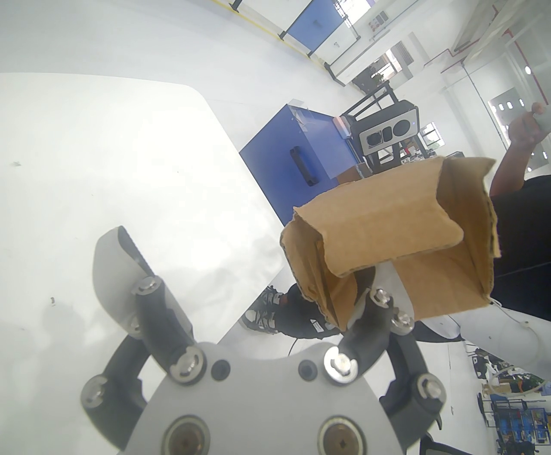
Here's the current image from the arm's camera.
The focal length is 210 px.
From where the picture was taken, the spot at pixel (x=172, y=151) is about 18.6 inches away.
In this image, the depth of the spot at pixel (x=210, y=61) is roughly 77.9 inches.
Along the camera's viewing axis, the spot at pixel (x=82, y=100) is 14.5 inches out.
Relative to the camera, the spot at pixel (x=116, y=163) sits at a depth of 14.8 inches.
